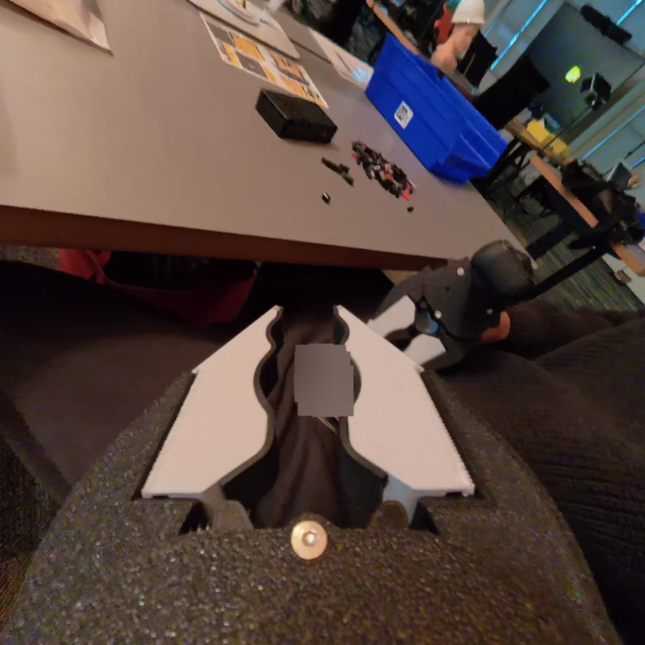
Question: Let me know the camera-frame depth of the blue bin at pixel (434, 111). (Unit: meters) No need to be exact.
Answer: 0.64m.

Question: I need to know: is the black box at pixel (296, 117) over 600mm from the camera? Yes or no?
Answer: No.

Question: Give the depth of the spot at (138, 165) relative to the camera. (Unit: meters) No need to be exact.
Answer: 0.25m.

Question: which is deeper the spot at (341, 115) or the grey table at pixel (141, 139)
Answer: The spot at (341, 115).

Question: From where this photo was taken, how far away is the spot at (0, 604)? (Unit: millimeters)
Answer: 495mm.

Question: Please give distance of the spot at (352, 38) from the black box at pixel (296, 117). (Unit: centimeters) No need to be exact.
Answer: 577cm.

